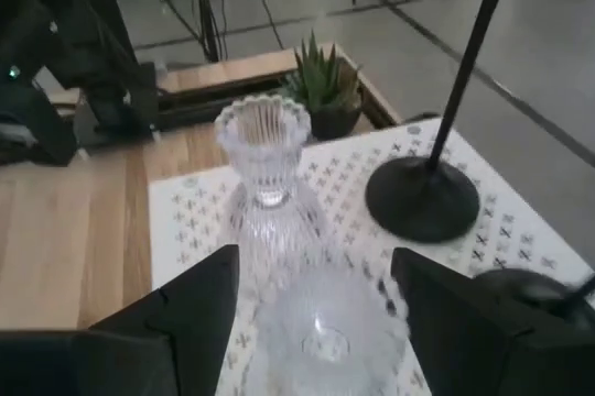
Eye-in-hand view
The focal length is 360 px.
Query: Teleop check: in the wrist view, should I jog up or down to line up with the small green plant, and how far? I need it in inches. Just the number. Positive means down.
Result: -1.3
Query: For the next grasp on the small green plant, shift left or shift right?
Result: right
Query: The small green plant — how far ahead of the fingertips along the approach axis? I need it in inches. Just the number.
Result: 14.0
